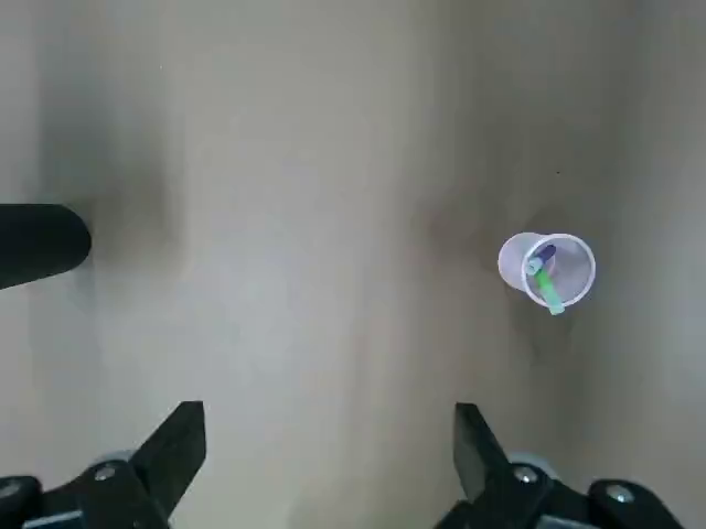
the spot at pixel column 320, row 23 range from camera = 55.4 centimetres
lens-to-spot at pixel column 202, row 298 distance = 60.7 centimetres
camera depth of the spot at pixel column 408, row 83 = 56.7 centimetres
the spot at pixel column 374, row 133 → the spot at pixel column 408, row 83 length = 8.0 centimetres
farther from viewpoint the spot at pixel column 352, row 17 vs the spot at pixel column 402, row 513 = The spot at pixel column 402, row 513
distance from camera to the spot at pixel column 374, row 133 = 57.7 centimetres
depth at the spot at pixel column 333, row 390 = 63.1 centimetres
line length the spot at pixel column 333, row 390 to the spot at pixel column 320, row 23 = 50.6 centimetres
